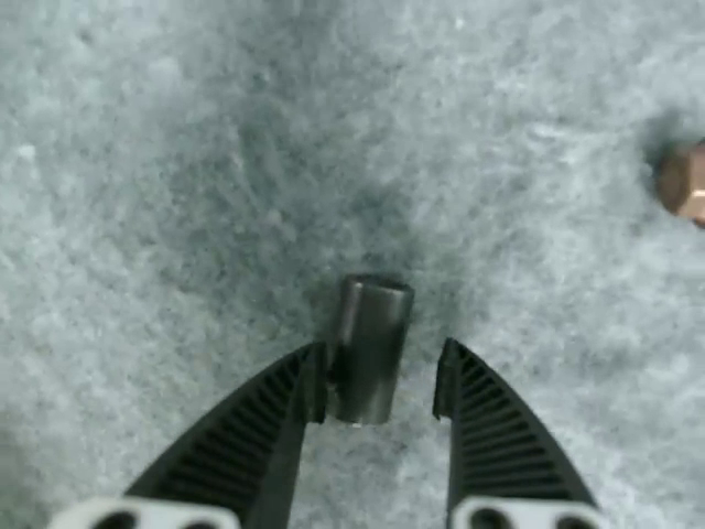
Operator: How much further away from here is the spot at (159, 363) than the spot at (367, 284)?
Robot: 2.5 centimetres.
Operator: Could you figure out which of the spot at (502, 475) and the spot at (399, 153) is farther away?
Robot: The spot at (399, 153).
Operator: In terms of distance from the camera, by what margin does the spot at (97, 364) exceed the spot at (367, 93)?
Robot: 2.1 centimetres.
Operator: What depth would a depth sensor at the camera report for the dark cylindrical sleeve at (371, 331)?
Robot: 11.6 centimetres.
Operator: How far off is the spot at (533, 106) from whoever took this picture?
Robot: 11.7 centimetres.
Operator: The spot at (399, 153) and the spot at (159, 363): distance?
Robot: 8.9 centimetres.
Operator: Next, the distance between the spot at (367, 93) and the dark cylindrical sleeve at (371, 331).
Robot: 5.9 centimetres.
